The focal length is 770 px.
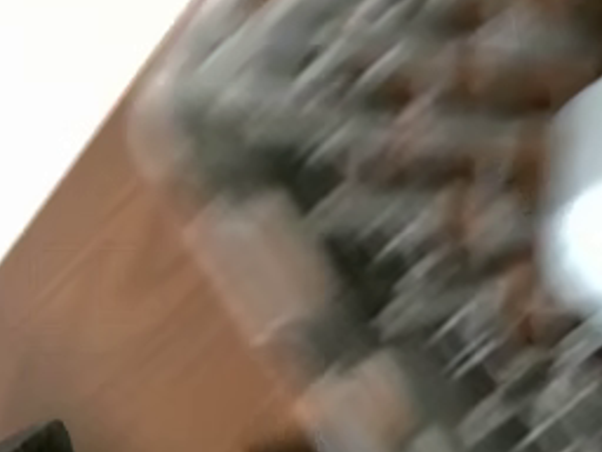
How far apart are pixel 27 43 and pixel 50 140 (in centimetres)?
10.0

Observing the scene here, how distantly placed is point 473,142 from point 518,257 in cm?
6.2

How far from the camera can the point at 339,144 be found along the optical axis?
1.379 ft

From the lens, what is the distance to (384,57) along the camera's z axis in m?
0.396

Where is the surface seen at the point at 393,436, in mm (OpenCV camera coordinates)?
(41, 90, 329)

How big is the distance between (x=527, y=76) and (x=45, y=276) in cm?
41.7

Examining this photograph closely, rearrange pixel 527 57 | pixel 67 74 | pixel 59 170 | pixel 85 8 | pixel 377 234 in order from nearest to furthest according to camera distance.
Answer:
1. pixel 527 57
2. pixel 377 234
3. pixel 85 8
4. pixel 67 74
5. pixel 59 170

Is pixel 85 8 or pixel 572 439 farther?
pixel 85 8

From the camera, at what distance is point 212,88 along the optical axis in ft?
1.298

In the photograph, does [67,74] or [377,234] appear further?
[67,74]

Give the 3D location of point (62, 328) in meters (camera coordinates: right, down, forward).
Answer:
(-0.171, 0.075, 0.619)

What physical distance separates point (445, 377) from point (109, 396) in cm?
30.4

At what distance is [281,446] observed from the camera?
0.487 meters

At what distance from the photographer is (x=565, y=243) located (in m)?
0.255

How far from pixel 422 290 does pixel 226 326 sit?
0.161 metres

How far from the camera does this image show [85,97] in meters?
0.537

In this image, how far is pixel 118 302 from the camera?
574mm

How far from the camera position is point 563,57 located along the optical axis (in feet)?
1.096

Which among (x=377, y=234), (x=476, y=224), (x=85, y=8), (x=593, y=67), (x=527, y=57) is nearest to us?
(x=593, y=67)

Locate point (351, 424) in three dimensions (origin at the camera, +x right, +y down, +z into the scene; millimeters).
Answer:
(22, 83, 323)

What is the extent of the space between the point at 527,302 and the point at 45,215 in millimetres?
395

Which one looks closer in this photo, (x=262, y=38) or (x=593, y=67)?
(x=593, y=67)

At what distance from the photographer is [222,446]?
52.0 cm
